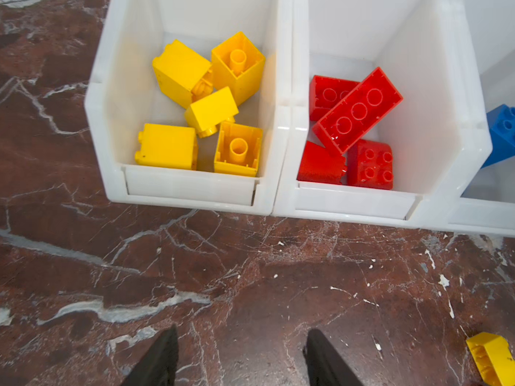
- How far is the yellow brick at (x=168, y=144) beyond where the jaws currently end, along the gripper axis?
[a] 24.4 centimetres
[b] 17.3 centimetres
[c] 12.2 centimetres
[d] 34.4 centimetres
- [c] 12.2 centimetres
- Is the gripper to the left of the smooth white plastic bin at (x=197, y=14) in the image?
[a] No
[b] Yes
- [a] No
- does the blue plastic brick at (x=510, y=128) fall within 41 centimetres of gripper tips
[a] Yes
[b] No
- [a] Yes
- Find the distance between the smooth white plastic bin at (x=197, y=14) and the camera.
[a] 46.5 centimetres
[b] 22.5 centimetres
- [b] 22.5 centimetres
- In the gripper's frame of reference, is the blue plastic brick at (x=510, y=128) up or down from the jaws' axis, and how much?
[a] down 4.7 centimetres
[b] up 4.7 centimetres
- [b] up 4.7 centimetres
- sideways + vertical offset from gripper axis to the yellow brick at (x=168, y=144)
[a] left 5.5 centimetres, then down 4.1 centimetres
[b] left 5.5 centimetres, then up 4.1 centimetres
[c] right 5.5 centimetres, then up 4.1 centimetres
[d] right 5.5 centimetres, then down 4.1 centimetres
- [b] left 5.5 centimetres, then up 4.1 centimetres
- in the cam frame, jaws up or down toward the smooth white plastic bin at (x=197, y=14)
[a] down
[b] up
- [b] up
